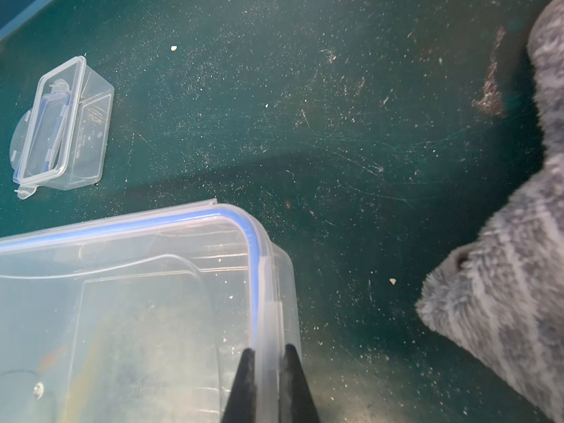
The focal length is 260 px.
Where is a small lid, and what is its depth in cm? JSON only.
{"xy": [44, 159], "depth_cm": 30.4}
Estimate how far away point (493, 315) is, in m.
0.106
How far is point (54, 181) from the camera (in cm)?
29.1
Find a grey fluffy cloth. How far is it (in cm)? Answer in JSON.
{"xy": [527, 295], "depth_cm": 9.9}
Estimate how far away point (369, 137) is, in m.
0.180
